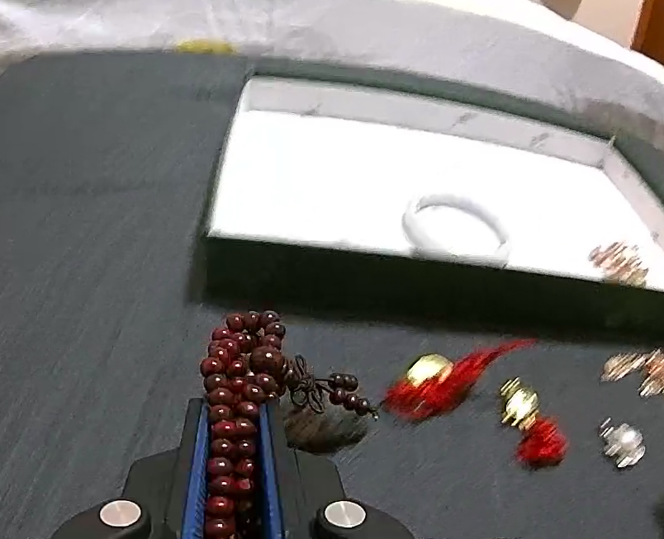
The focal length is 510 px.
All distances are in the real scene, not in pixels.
distance between point (135, 524) and point (456, 454): 14.3 cm
point (476, 134) distance from viewpoint: 39.6 cm
nearest pick (point (462, 525), point (403, 96)): Point (462, 525)
